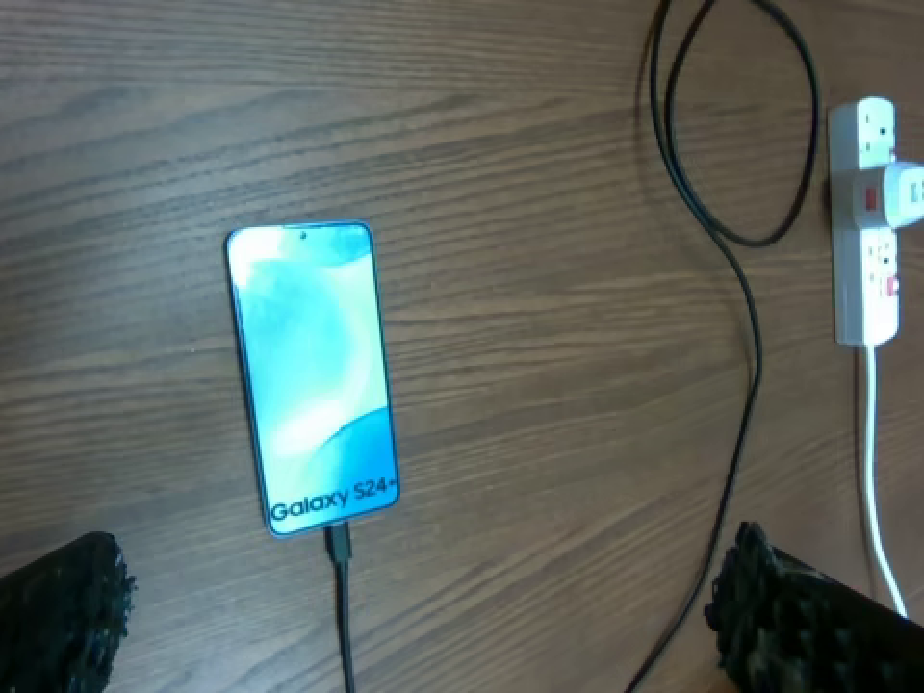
the phone at pixel (305, 282) left-right offset from the jaws ... left 6.4 centimeters
the phone at pixel (305, 282) forward offset from the fingertips along the tool axis ... 22.9 centimeters
